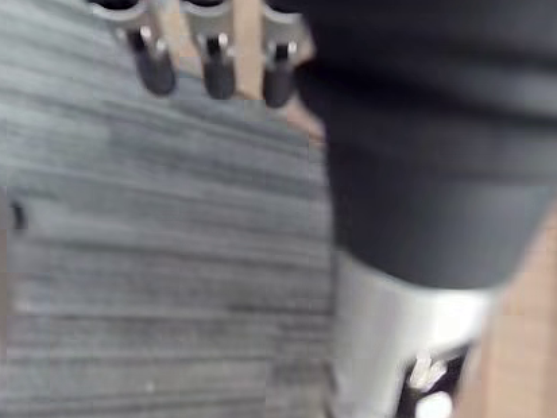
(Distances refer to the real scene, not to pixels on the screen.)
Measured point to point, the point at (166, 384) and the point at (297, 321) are nine inches apart.
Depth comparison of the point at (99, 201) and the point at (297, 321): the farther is the point at (297, 321).
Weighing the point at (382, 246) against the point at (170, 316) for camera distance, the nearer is the point at (382, 246).
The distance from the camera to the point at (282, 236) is twenty-seven inches.
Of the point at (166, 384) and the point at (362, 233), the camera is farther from the point at (166, 384).
